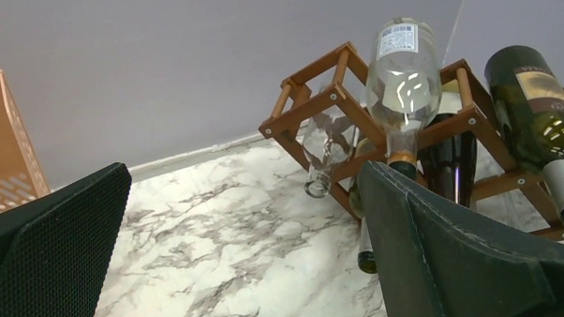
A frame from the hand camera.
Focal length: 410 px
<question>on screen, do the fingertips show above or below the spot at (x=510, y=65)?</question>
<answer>below</answer>
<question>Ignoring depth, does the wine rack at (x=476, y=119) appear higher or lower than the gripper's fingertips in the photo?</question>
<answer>higher</answer>
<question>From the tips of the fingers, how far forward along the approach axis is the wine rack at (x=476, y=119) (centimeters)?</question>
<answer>20 cm</answer>
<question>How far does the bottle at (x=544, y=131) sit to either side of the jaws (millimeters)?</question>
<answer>right 293 mm</answer>
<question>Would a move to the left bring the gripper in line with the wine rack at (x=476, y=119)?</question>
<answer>no</answer>
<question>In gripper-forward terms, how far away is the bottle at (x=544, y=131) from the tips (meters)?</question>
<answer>0.17 m</answer>
